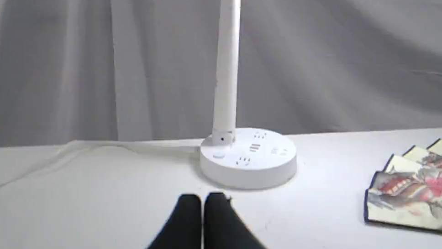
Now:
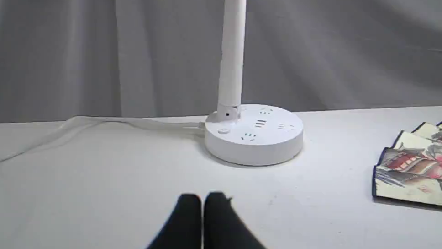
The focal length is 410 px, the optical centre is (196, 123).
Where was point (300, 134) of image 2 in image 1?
[294, 158]
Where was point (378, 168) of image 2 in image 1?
[370, 192]
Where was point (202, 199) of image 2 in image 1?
on the gripper
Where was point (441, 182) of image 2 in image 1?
[431, 205]
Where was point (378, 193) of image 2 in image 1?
[370, 216]
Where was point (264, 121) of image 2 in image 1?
[258, 146]
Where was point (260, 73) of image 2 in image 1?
[254, 95]
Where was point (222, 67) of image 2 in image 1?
[217, 93]
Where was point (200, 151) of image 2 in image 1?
[195, 175]
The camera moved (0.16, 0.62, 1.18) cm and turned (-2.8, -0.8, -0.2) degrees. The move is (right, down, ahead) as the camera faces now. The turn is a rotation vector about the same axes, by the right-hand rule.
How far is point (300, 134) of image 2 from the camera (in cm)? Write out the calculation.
Match in image 1: (294, 158)
Lens distortion: small
Without the rotation = (294, 158) rotated by (2.8, 0.8, 0.2) degrees = (300, 138)
Shift in y = 138 - 134 = 4 px, too small to triangulate
Estimated depth ≈ 56.9 cm
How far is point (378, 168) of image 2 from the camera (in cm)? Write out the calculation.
Match in image 1: (370, 192)
Lens distortion: small
Without the rotation = (370, 192) rotated by (2.8, 0.8, 0.2) degrees = (375, 173)
Shift in y = 173 - 168 = 5 px, too small to triangulate
Estimated depth ≈ 52.3 cm
